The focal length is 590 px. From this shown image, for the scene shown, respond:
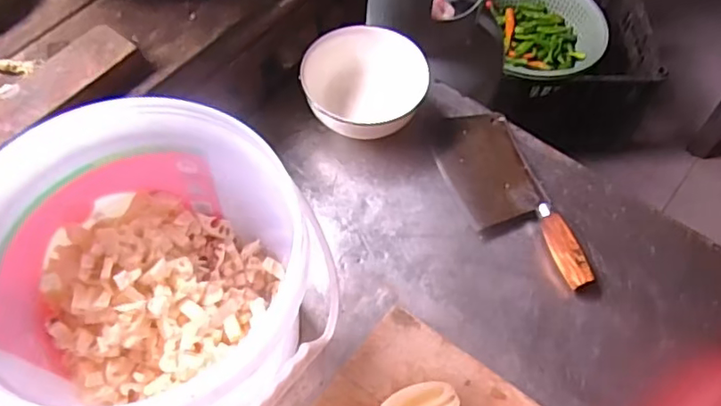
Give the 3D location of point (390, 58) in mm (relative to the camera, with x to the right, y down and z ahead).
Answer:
(37, -173, 709)

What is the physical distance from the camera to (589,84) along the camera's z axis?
132.9 centimetres

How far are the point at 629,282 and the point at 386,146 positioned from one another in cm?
31.9

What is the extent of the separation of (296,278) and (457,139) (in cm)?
38.0

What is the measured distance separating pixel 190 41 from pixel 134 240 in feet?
0.75

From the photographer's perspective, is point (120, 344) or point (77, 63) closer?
point (120, 344)

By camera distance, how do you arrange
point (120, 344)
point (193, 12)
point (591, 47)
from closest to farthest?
point (120, 344), point (193, 12), point (591, 47)

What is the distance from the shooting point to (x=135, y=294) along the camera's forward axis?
1.687 ft

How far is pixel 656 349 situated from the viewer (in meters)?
0.60

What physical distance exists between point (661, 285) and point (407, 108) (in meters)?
0.35

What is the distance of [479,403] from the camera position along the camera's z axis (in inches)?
21.48

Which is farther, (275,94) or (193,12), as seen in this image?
(275,94)

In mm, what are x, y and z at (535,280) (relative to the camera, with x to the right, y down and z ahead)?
(192, 85, 637)

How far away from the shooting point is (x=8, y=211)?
45.3 cm

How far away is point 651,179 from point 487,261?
0.93 m

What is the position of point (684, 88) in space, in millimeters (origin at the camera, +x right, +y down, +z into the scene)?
(877, -308, 1565)

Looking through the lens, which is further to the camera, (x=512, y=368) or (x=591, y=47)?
(x=591, y=47)

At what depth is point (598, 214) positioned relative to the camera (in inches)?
26.61

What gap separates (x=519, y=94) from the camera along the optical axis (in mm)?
1299

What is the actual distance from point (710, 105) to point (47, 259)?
59.82 inches

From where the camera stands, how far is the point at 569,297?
62.5cm

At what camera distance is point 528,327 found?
1.986 ft

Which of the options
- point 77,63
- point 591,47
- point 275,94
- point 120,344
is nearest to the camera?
point 120,344
